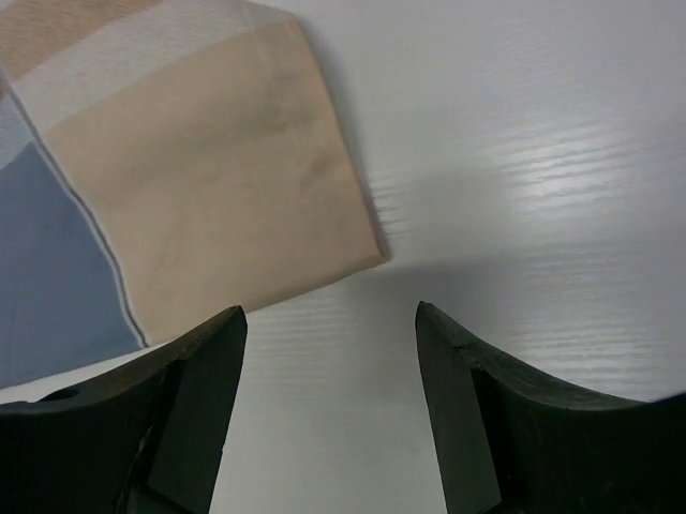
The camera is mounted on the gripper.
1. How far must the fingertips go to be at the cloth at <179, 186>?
116 millimetres
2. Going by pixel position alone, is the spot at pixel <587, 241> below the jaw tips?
no
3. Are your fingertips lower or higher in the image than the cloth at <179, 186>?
lower
